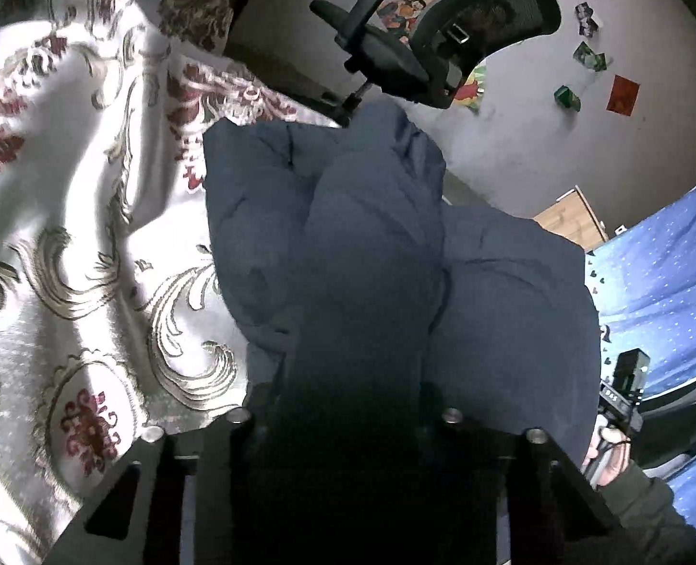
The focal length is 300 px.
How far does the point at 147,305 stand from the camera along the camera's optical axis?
136mm

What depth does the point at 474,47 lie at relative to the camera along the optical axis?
1.920 feet

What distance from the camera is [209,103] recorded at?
0.191 metres

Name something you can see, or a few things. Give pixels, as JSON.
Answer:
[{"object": "dark padded jacket", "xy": [366, 247]}, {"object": "patterned bedspread", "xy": [78, 247]}]

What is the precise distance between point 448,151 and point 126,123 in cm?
197.4

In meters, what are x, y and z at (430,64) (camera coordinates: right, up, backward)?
(0.223, 0.579, -0.603)

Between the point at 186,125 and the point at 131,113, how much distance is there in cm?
5.8

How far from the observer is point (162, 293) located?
146mm

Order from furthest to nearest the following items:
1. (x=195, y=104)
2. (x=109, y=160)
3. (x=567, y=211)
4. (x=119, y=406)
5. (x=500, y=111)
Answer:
(x=500, y=111)
(x=567, y=211)
(x=195, y=104)
(x=109, y=160)
(x=119, y=406)

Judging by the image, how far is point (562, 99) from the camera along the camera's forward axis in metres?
1.207

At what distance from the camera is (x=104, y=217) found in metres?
0.118

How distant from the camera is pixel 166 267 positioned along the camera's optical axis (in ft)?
0.500

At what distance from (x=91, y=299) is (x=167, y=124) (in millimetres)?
143

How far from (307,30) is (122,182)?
1.516 m

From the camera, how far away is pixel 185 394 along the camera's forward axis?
131mm

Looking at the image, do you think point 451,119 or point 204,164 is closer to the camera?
point 204,164

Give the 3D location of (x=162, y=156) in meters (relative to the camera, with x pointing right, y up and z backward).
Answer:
(-0.129, 0.088, -0.161)

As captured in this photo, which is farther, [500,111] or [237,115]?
[500,111]
